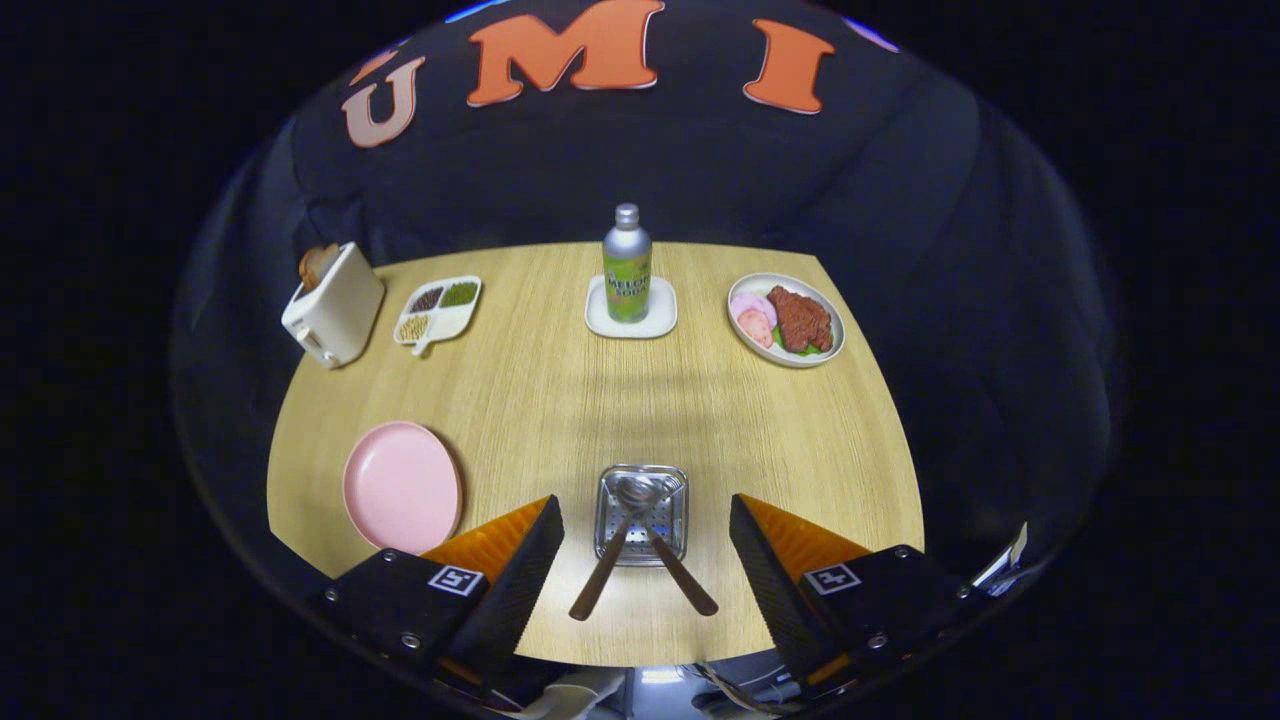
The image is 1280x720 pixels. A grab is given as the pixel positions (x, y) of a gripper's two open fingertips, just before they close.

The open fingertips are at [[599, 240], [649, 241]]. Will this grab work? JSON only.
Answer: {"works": false, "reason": "misses"}

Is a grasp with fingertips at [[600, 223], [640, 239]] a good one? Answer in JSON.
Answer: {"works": true}

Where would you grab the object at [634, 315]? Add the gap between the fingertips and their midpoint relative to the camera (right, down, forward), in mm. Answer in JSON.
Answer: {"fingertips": [[602, 229], [650, 231]], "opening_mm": 55, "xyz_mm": [-24, -186, 339]}

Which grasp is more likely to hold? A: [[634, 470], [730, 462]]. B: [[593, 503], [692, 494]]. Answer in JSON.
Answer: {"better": "B", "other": "finger_hits_object"}

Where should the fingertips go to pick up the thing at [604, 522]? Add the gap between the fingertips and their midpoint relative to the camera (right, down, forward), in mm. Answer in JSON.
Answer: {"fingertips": [[592, 507], [692, 503]], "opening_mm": 89, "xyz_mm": [-4, 134, 266]}

